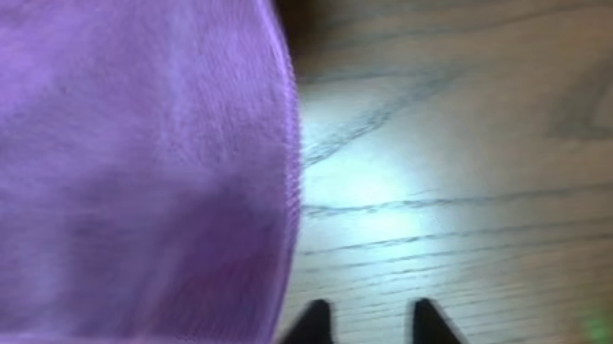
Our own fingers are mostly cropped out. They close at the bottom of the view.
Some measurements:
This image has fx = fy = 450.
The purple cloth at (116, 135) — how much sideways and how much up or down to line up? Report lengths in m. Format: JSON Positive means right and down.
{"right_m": -0.116, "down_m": 0.000}
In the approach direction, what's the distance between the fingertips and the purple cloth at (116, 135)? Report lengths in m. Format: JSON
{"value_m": 0.119}
